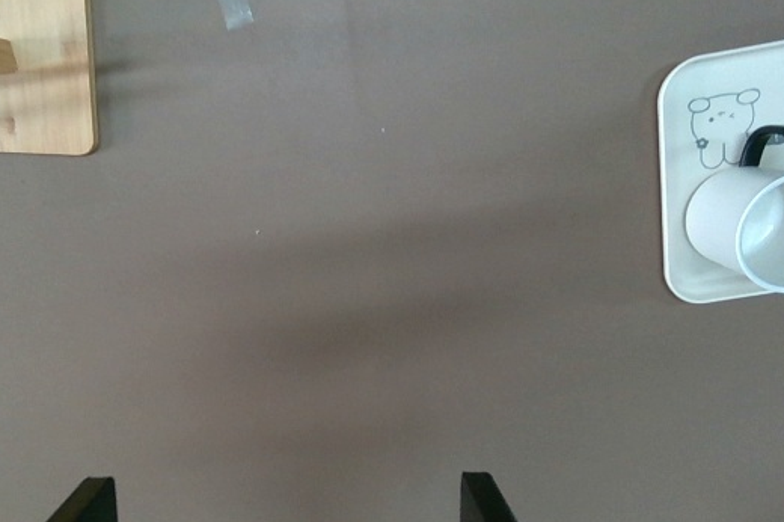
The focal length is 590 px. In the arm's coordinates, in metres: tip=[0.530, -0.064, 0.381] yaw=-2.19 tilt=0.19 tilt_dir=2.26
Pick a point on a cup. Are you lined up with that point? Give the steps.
Cup: pixel (748, 208)
Spot straight below the gripper: (337, 222)
Error right in the picture ≈ 0.313 m
Error up in the picture ≈ 0.023 m
Picture right, in the arm's axes = (cos(yaw), sin(yaw)) = (cos(-2.19), sin(-2.19)) = (-0.580, -0.814)
Picture up, in the arm's axes = (-sin(yaw), cos(yaw)) = (0.814, -0.580)
Move = error right * picture right + error up * picture up = 0.313 * (-0.580, -0.814) + 0.023 * (0.814, -0.580) = (-0.163, -0.268) m
Target = tip + move = (0.530, -0.064) + (-0.163, -0.268) = (0.367, -0.332) m
Length of the move = sqrt((-0.163)^2 + (-0.268)^2) = 0.314 m
Lined up (within 0.02 m)? 0.314 >= 0.02, so no
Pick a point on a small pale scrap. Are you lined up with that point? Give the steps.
Small pale scrap: pixel (235, 5)
Spot straight below the gripper: (337, 222)
Error right in the picture ≈ -0.084 m
Error up in the picture ≈ 0.186 m
Picture right, in the arm's axes = (cos(yaw), sin(yaw)) = (cos(-2.19), sin(-2.19)) = (-0.580, -0.814)
Picture up, in the arm's axes = (-sin(yaw), cos(yaw)) = (0.814, -0.580)
Move = error right * picture right + error up * picture up = -0.084 * (-0.580, -0.814) + 0.186 * (0.814, -0.580) = (0.200, -0.040) m
Target = tip + move = (0.530, -0.064) + (0.200, -0.040) = (0.730, -0.104) m
Length of the move = sqrt(0.200^2 + (-0.040)^2) = 0.204 m
Lined up (within 0.02 m)? 0.204 >= 0.02, so no
